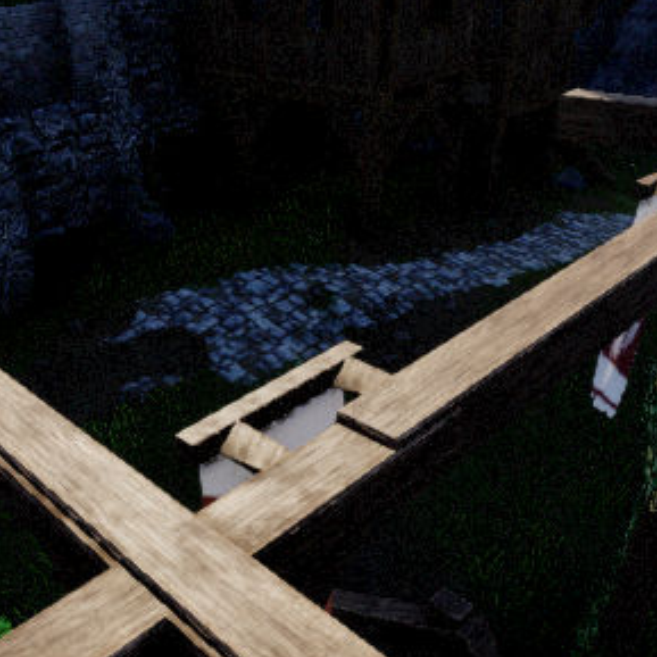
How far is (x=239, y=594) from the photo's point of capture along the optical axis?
5.71 feet

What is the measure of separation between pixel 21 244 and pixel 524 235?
1186 cm

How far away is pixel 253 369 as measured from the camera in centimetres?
1244

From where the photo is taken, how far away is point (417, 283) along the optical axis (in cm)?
1516

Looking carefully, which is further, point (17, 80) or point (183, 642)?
point (17, 80)

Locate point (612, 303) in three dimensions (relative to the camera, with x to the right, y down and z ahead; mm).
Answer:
(1193, -79, 3419)

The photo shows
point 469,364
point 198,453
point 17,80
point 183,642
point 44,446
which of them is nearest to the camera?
point 183,642

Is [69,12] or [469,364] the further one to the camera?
[69,12]

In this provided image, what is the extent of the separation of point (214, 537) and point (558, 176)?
2360cm

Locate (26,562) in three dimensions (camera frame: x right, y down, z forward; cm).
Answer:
(-423, 328, 933)

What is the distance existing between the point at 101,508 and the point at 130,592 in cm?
31

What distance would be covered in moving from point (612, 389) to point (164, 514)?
5088 mm

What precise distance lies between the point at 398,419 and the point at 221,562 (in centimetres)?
85

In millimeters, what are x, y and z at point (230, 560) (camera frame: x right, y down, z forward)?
(-262, 616, 1842)

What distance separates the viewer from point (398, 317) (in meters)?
14.1

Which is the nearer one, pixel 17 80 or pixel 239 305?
pixel 239 305

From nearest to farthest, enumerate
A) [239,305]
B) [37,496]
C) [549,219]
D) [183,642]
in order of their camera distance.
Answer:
[183,642] → [37,496] → [239,305] → [549,219]

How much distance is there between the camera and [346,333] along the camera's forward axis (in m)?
13.6

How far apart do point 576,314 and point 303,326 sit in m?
10.5

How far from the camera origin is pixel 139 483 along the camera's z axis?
210cm

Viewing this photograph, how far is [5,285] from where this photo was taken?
14.8m

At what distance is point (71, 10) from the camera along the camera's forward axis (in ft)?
51.9

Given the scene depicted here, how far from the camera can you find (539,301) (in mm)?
3236
